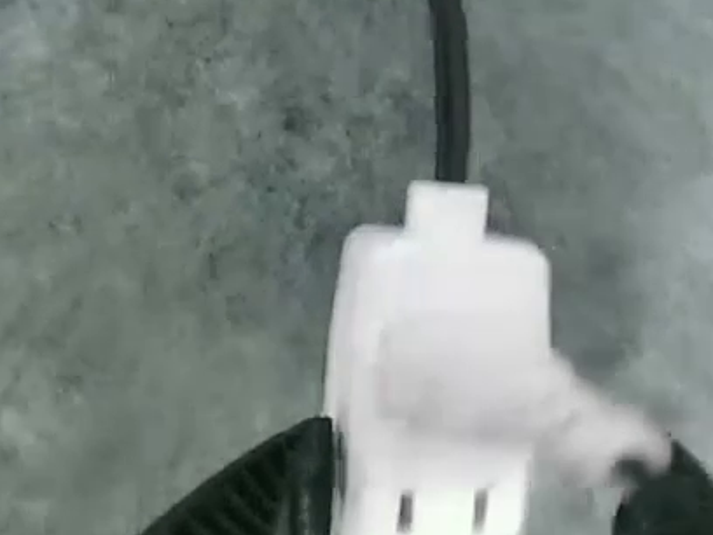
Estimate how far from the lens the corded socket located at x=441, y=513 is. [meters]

0.11 m.

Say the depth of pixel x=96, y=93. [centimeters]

13 cm.

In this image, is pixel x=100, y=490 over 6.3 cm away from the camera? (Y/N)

Y.

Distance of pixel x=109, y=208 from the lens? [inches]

5 in.

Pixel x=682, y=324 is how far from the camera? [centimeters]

14 cm.

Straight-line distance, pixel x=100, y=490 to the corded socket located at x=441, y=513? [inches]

3 in.

